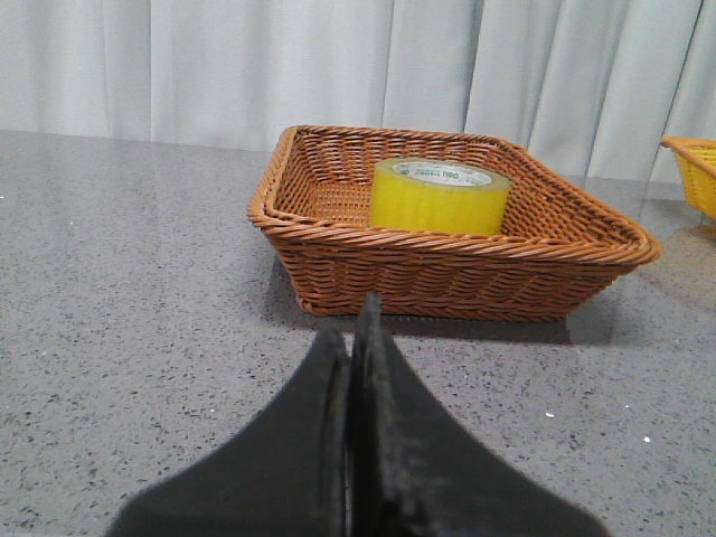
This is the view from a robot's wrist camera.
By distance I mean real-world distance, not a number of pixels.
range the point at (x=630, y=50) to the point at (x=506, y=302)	57.0 cm
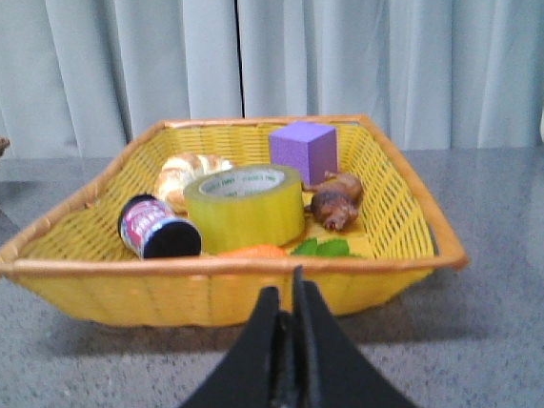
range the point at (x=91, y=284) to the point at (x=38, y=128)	60.6 cm
